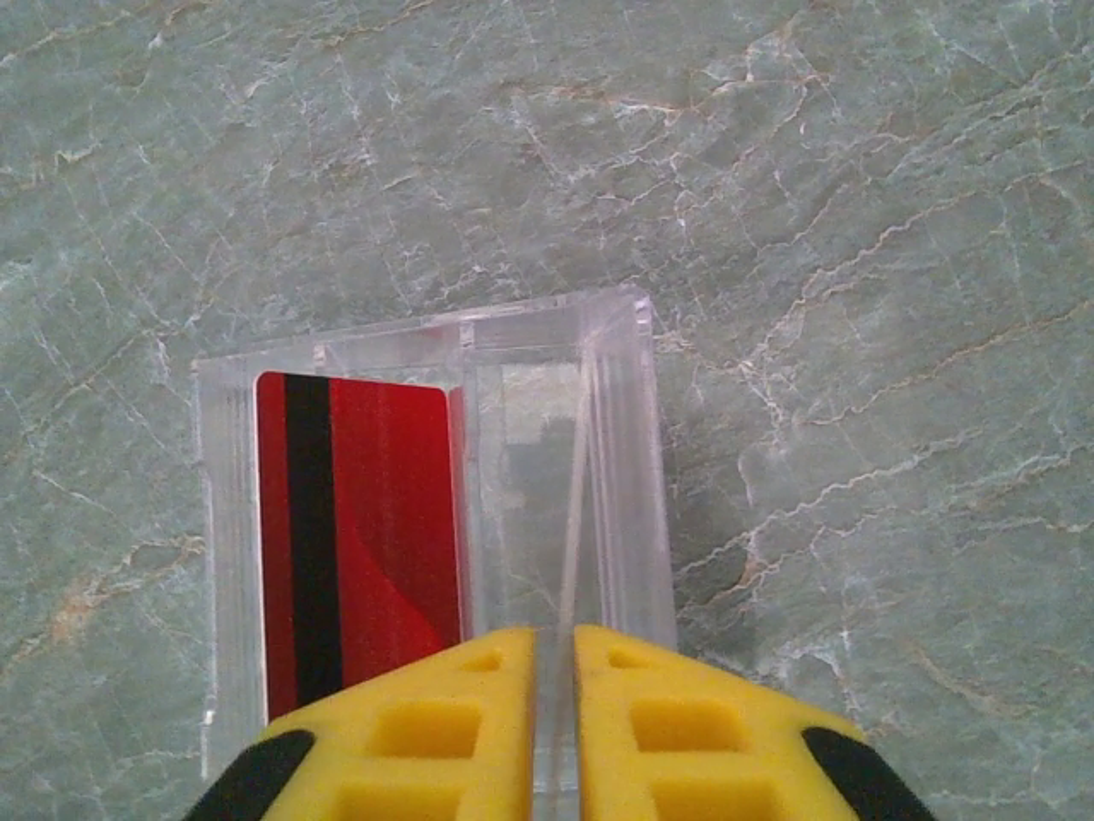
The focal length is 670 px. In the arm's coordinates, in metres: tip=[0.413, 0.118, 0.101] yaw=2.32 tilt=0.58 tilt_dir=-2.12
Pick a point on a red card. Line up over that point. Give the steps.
Red card: at (361, 539)
Where the gripper would land: (610, 572)
Error right in the image ≈ -0.047 m
Error up in the image ≈ 0.012 m
Image right, in the arm's axes = (cos(yaw), sin(yaw)) = (cos(2.32), sin(2.32)) = (-0.681, 0.732)
Image up, in the arm's axes = (-sin(yaw), cos(yaw)) = (-0.732, -0.681)
Move = error right · image right + error up · image up = -0.047 · (-0.681, 0.732) + 0.012 · (-0.732, -0.681) = (0.023, -0.043) m
New position = tip + move = (0.413, 0.118) + (0.023, -0.043) = (0.436, 0.075) m
Distance to move = √(0.023² + (-0.043)²) = 0.049 m
Lined up before the move (within 0.02 m)? 0.049 ≥ 0.02, so no
